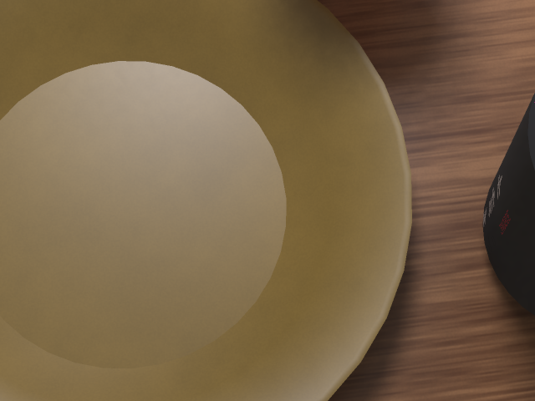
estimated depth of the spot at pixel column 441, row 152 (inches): 22.3
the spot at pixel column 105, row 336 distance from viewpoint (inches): 21.3
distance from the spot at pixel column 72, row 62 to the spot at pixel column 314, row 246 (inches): 4.7
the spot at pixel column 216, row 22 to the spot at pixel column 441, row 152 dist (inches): 4.0
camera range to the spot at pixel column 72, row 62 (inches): 22.5
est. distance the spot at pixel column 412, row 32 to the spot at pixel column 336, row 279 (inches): 4.3
